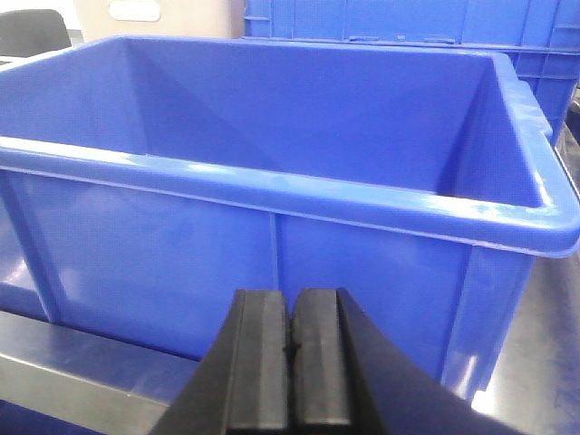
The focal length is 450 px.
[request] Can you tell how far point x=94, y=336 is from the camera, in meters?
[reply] Around 0.343 m
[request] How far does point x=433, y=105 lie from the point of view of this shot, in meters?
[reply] Around 0.506 m
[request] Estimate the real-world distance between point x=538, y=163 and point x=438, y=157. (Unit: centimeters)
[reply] Around 29.9 cm
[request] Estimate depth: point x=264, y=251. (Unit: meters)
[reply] Around 0.257 m
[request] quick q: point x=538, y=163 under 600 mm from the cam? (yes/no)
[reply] Yes
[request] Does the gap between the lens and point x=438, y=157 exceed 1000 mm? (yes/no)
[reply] No
